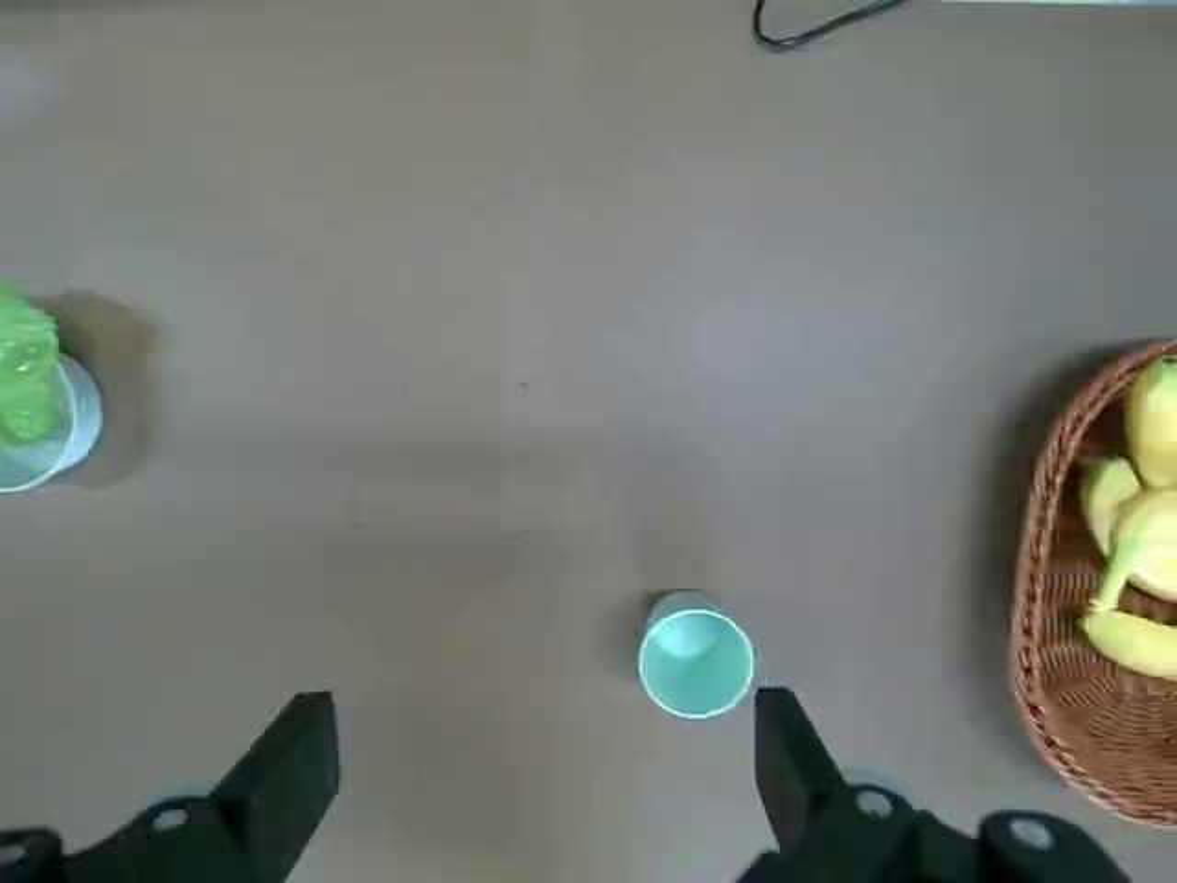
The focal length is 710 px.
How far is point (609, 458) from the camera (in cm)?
55.9
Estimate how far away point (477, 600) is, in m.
0.57
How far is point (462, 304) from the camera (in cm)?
55.5
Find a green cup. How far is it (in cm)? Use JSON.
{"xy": [696, 657], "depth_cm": 52.0}
